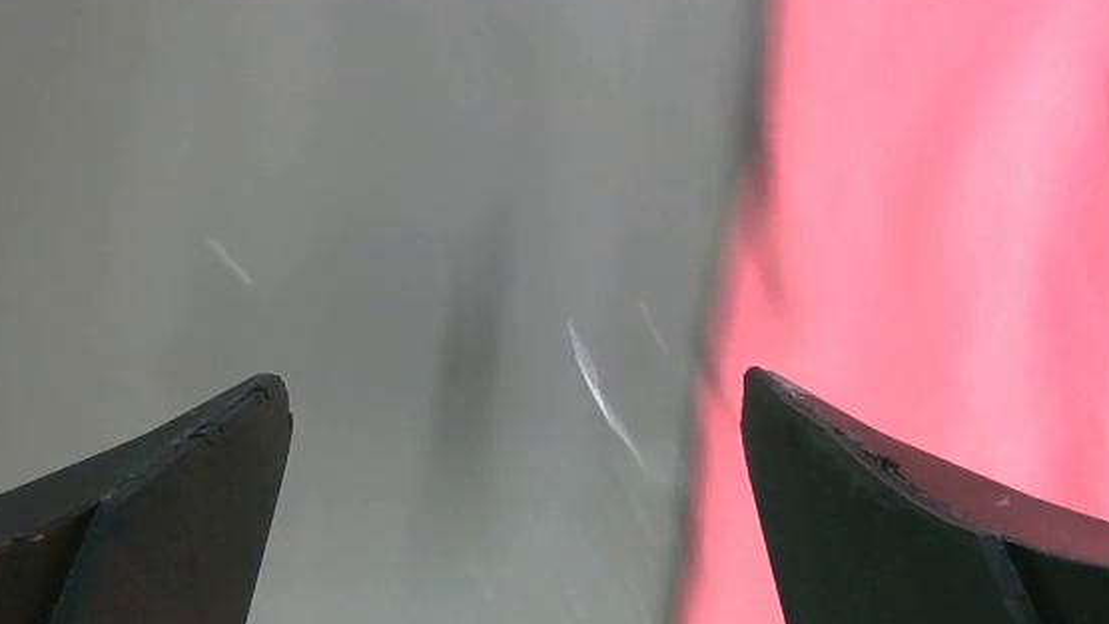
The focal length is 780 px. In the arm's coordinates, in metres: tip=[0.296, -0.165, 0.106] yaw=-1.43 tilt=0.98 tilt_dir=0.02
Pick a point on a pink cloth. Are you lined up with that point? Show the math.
Pink cloth: pixel (932, 270)
Going straight down, the gripper lands at: (463, 385)
Error right in the picture ≈ 0.147 m
Error up in the picture ≈ 0.036 m
Picture right, in the arm's axes = (cos(yaw), sin(yaw)) = (cos(-1.43), sin(-1.43)) = (0.140, -0.990)
Picture up, in the arm's axes = (-sin(yaw), cos(yaw)) = (0.990, 0.140)
Move = error right × picture right + error up × picture up = 0.147 × (0.140, -0.990) + 0.036 × (0.990, 0.140) = (0.056, -0.140) m
New position = tip + move = (0.296, -0.165) + (0.056, -0.140) = (0.352, -0.305) m
Distance to move = √(0.056² + (-0.140)²) = 0.151 m
Lined up (within 0.02 m)? 0.151 ≥ 0.02, so no
